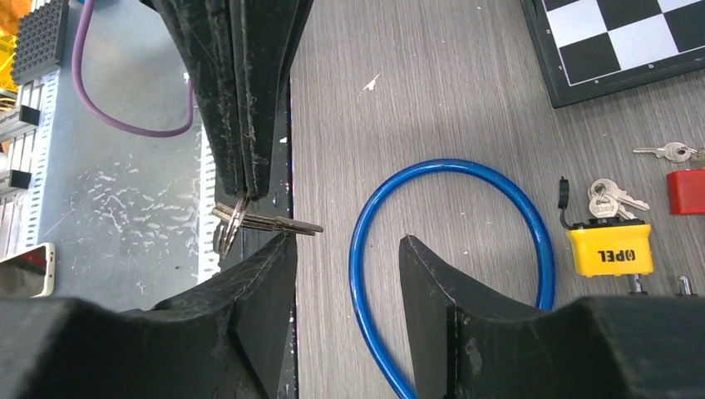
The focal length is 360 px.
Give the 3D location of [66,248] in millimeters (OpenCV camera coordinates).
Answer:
(-424, 70, 525)

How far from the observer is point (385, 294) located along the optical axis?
13.13 inches

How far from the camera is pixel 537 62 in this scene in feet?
1.046

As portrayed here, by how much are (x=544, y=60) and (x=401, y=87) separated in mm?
130

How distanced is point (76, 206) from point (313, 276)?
0.417 m

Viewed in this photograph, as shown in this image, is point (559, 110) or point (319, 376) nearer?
point (559, 110)

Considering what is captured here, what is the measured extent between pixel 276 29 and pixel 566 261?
0.289 meters

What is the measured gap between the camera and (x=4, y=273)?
55.1 cm

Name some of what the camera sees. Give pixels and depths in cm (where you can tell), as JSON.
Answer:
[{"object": "blue cable", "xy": [452, 165]}, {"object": "key", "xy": [270, 223]}, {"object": "chessboard", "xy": [615, 41], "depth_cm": 27.9}, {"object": "yellow padlock", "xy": [609, 249], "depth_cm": 25.0}]

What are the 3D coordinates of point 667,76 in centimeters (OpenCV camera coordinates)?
(23.1, -9.2, 26.3)

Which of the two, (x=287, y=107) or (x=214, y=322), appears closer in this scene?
(x=214, y=322)

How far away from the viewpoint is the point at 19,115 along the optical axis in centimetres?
60.1

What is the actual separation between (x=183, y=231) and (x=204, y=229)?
0.113ft

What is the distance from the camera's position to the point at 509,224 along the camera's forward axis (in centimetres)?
30.3

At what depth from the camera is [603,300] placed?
35mm

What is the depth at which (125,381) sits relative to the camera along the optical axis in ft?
0.146

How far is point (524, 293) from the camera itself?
0.951ft

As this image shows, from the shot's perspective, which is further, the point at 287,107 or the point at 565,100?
the point at 287,107
